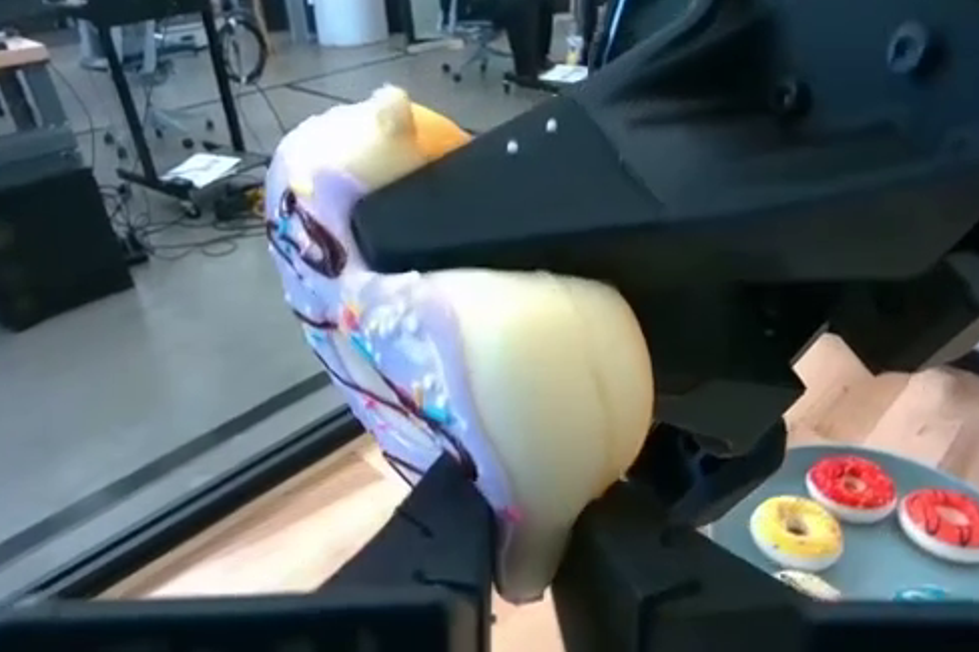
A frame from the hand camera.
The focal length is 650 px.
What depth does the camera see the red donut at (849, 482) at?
It's roughly 0.404 m from the lens.
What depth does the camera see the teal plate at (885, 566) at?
It's roughly 0.369 m from the lens.
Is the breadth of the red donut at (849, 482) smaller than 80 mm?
yep
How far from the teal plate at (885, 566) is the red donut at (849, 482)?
About 0.055 m apart.
